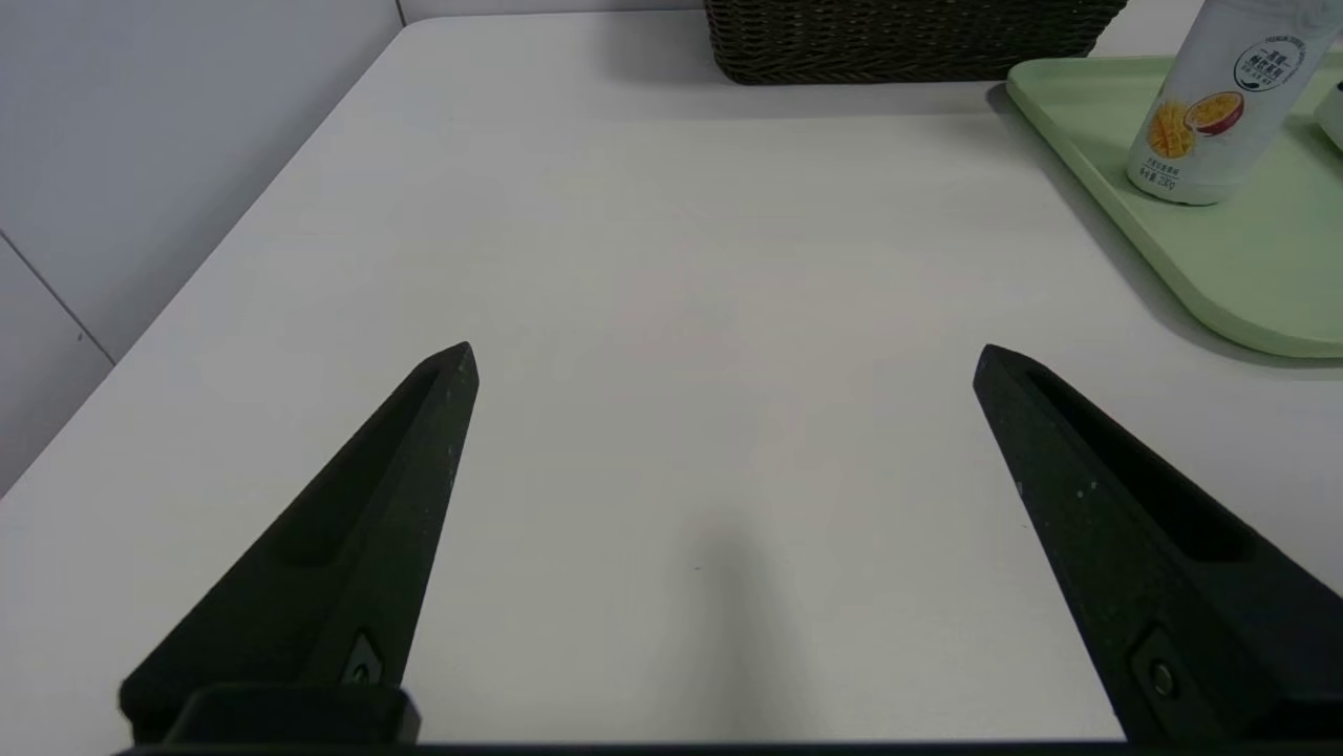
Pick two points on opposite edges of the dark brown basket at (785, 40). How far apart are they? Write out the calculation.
True size ≈ 23.6 cm
Edges: (712, 42), (1094, 42)
Apparent size = 1094 - 712 = 382 px
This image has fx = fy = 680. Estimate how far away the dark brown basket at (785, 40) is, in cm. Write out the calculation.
Distance = focal length × true size / apparent size = 680 × 23.6 / 382 = 42.0 cm
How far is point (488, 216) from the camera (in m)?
0.333
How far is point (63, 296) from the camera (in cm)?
27.0
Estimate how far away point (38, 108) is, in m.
0.261
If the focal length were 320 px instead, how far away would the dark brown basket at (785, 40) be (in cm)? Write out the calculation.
Distance = focal length × true size / apparent size = 320 × 23.6 / 382 = 19.8 cm
